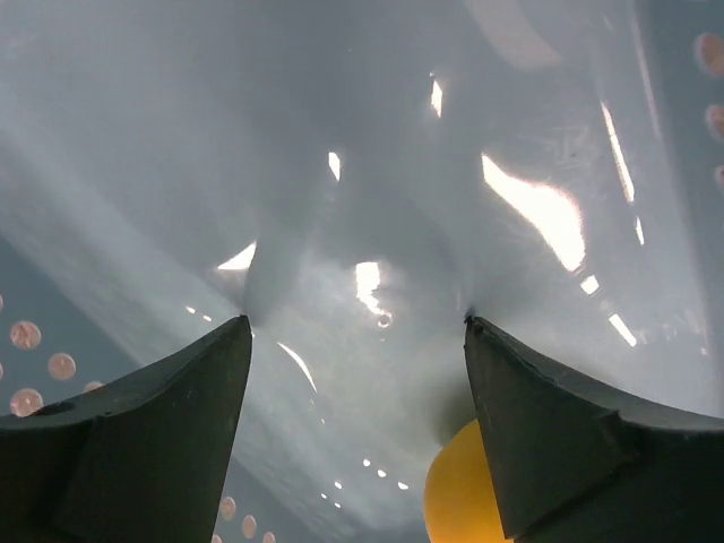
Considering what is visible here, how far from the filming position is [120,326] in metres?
0.165

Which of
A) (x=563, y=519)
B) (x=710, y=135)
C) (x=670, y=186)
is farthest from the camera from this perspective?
(x=670, y=186)

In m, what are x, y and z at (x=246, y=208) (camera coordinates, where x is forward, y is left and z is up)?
(0.133, 0.035, 0.019)

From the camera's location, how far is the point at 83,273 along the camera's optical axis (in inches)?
6.01

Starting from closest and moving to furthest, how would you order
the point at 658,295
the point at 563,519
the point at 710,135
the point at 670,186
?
the point at 563,519 → the point at 710,135 → the point at 670,186 → the point at 658,295

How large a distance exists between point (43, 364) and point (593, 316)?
0.181 metres

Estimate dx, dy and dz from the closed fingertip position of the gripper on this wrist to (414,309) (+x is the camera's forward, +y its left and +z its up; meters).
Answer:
(0.000, -0.020, 0.005)

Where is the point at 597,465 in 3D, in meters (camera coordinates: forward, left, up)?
(0.066, -0.036, -0.029)

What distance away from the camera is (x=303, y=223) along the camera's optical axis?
0.135m

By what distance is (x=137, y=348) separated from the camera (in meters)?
0.169

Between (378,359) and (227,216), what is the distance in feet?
0.241

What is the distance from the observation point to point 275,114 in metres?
0.118

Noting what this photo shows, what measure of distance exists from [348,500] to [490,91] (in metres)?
0.192

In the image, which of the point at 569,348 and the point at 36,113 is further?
the point at 569,348

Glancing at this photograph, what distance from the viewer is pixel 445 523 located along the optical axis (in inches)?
5.40

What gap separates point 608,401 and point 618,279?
0.073m

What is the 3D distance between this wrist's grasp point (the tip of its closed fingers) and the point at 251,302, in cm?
3.7

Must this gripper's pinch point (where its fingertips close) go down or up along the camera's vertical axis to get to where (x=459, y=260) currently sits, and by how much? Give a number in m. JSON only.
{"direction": "up", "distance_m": 0.021}

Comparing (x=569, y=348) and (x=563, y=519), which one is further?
(x=569, y=348)

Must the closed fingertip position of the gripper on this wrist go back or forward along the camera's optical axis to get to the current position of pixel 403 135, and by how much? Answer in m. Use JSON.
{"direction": "back", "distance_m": 0.031}

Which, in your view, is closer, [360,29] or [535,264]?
[360,29]

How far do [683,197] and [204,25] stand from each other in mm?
133

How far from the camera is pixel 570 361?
15.8cm

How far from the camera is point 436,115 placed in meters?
0.116

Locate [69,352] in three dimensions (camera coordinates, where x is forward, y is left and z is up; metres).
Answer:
(0.149, 0.099, -0.027)

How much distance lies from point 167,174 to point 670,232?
0.487 feet

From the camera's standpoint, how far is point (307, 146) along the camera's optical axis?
122mm
